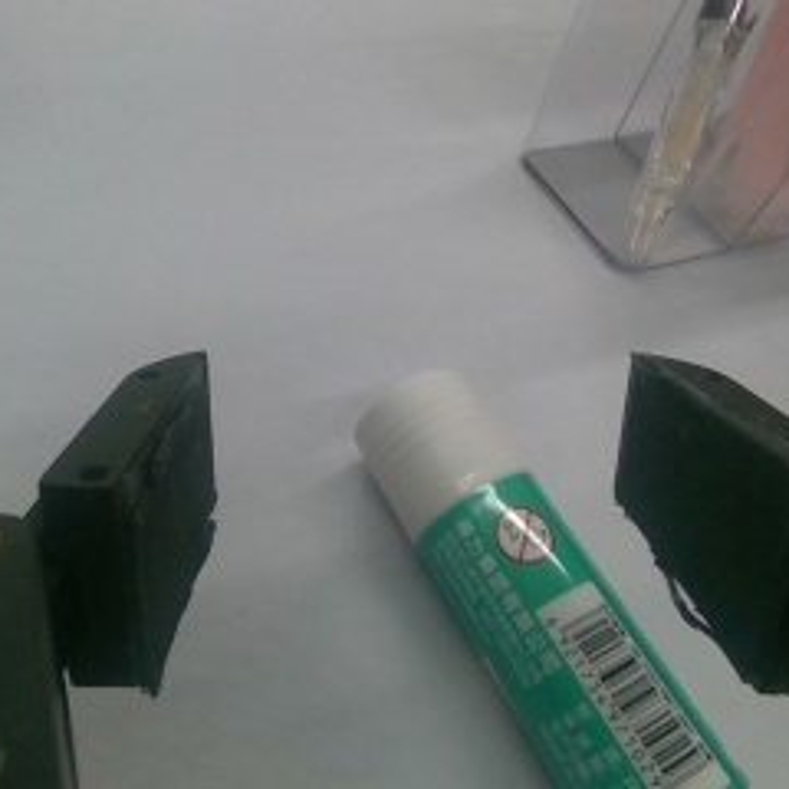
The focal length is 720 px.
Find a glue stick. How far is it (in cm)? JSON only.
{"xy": [619, 731], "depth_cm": 10.4}
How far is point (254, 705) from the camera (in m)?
0.119
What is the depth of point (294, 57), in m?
0.249
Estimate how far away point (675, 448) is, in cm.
8.2
